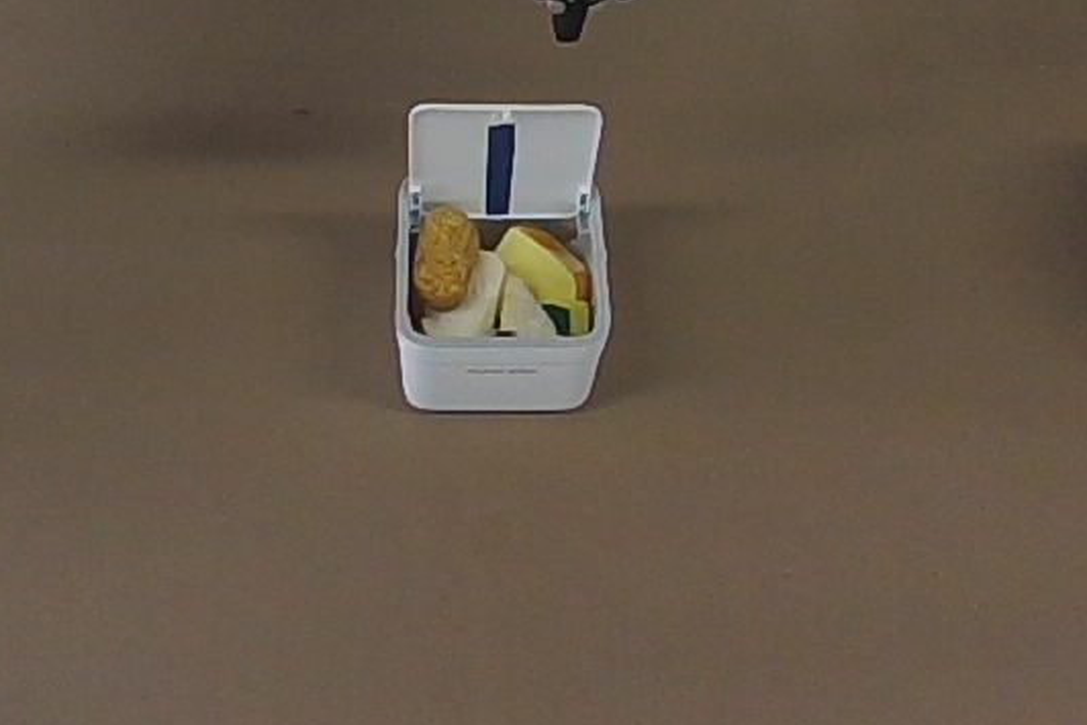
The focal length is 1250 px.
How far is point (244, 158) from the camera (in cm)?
109.2
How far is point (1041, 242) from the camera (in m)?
1.051
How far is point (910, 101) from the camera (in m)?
1.136
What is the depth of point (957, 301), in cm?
101.7
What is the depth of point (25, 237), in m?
1.036
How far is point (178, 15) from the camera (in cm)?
118.8
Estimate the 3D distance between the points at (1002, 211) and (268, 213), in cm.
62.3
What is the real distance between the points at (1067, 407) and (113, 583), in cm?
72.2
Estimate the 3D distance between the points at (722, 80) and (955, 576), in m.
0.477
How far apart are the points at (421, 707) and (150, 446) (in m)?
0.276
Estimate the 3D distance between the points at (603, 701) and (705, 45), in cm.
60.4
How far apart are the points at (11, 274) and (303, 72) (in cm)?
31.2
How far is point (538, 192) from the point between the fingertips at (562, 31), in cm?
14.0
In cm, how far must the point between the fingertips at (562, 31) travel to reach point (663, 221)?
26.9
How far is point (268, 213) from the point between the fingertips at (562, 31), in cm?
33.3
